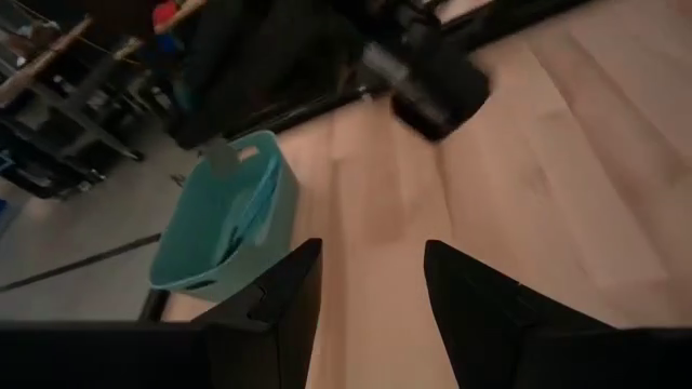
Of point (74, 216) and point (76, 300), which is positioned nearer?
point (76, 300)

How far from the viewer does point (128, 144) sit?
3.635 m

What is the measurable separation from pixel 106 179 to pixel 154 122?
0.755 metres

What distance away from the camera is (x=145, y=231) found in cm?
239.3

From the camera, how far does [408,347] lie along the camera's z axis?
0.937 ft

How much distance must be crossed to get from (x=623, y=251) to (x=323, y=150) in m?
0.360

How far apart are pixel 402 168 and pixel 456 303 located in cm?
33.2

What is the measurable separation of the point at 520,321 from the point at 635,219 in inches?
10.81

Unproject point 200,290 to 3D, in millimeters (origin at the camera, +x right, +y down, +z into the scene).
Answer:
(-153, 95, 360)

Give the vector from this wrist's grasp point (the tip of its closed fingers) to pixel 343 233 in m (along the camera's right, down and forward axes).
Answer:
(-0.016, 0.021, 0.282)

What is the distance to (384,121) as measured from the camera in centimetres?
47.5

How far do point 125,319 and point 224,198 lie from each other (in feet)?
5.936

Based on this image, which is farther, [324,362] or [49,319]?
[49,319]

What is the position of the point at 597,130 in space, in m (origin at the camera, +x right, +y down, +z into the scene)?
(0.229, -0.063, 0.319)

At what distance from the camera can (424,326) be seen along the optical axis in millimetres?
290

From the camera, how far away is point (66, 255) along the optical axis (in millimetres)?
2719

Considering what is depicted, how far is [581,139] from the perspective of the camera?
12.63 inches

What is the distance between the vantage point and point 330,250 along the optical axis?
1.269 feet

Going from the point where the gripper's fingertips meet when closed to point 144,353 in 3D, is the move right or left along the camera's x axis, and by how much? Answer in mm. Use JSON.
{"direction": "left", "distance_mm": 30}

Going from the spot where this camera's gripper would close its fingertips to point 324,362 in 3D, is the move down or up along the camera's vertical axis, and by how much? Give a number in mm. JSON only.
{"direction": "down", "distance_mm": 128}

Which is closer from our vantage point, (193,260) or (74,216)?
(193,260)

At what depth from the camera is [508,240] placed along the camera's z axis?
299mm

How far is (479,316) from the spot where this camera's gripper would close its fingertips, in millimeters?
41

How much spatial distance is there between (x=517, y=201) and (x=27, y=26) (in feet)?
15.178

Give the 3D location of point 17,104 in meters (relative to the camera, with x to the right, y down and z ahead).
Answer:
(-2.889, -0.822, 3.031)

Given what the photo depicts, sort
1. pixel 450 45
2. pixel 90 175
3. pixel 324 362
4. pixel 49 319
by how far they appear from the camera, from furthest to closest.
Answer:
pixel 90 175, pixel 49 319, pixel 324 362, pixel 450 45

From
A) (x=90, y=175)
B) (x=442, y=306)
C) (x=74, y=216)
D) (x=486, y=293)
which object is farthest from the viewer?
(x=90, y=175)
